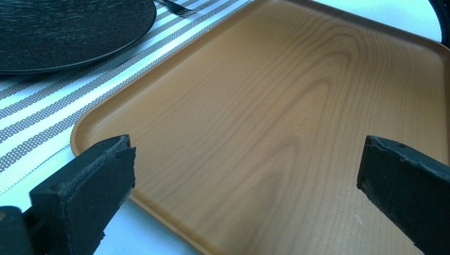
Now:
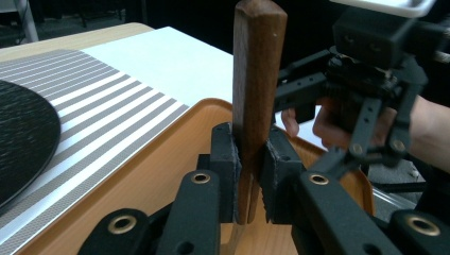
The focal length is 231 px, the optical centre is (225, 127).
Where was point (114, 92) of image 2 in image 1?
out of view
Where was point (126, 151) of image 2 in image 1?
[206, 29]
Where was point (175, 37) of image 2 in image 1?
out of view
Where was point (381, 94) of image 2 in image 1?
out of view
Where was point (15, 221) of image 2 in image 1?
[137, 64]
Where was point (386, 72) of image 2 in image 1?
out of view
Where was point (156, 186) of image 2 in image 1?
[236, 50]
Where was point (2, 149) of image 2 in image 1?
[115, 22]
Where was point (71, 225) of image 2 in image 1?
[176, 67]
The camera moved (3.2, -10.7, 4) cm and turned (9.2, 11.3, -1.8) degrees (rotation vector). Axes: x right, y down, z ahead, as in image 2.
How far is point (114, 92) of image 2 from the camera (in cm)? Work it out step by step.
In image 1: out of view, so can't triangulate
Estimated depth ≈ 33.7 cm
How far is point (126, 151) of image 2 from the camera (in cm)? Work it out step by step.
In image 1: (206, 29)
Lens distortion: small
Without the rotation = (206, 29) rotated by (-9.2, -11.3, 1.8) degrees = (164, 67)
Disparity in y = 67 - 151 = -84 px
Pixels from centre = 67 - 127 = -60 px
Depth = (focal length · move down - pixels from centre · move ahead) / disparity = (231 · (-10.7) - (-60) · 4) / (-84) = (-2471.7 - (-240)) / (-84) = -2231.7 / (-84) = 26.6 cm
